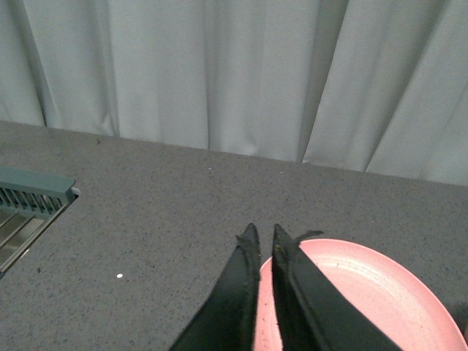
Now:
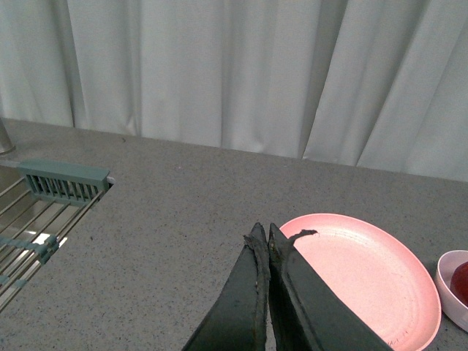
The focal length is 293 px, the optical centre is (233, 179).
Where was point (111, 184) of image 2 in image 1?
[76, 196]
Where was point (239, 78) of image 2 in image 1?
[226, 69]
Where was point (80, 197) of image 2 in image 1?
[44, 208]
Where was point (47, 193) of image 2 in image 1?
[9, 204]
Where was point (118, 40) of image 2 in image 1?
[83, 25]
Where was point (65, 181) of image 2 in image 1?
[25, 192]
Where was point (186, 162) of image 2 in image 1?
[165, 169]
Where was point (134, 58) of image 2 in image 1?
[104, 46]
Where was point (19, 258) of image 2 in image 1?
out of view
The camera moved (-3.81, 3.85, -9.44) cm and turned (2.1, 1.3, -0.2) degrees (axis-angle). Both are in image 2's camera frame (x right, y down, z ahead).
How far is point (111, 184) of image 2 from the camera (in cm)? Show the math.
Match in image 1: (76, 196)
Lens distortion: small
Without the rotation = (76, 196) rotated by (-2.1, -1.3, 0.2) degrees = (67, 207)
Disparity in x = 67 - 111 = -44 px
Pixels from centre = 67 - 233 = -166 px
Depth = (focal length × move right - pixels from centre × move ahead) / disparity = (293 × (-3.81) - (-166) × (-9.44)) / (-44) = (-1116.33 - 1567.04) / (-44) = -2683.37 / (-44) = 61.0 cm
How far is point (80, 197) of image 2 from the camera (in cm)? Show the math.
Match in image 1: (44, 208)
Lens distortion: small
Without the rotation = (44, 208) rotated by (-2.1, -1.3, 0.2) degrees = (33, 219)
Disparity in x = 33 - 80 = -47 px
Pixels from centre = 33 - 233 = -200 px
Depth = (focal length × move right - pixels from centre × move ahead) / disparity = (293 × (-3.81) - (-200) × (-9.44)) / (-47) = (-1116.33 - 1888) / (-47) = -3004.33 / (-47) = 63.9 cm
